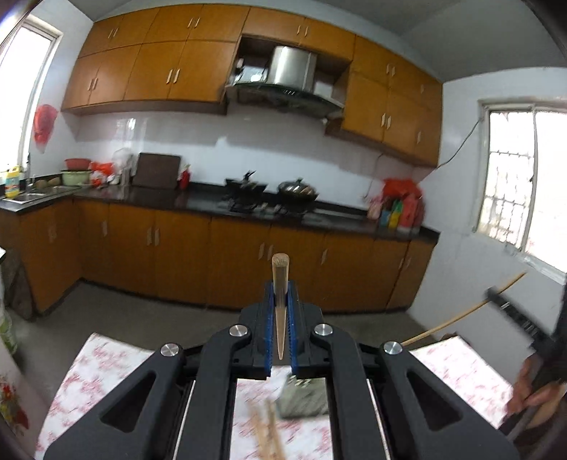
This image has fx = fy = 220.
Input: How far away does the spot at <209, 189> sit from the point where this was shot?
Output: The spot at <209, 189> lies at roughly 1.791 metres from the camera.
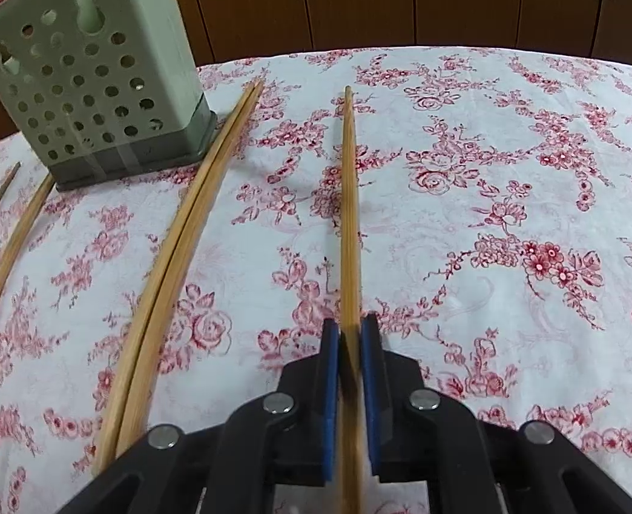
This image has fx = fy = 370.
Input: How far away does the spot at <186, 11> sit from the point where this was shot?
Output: The spot at <186, 11> lies at roughly 1.063 metres from the camera.
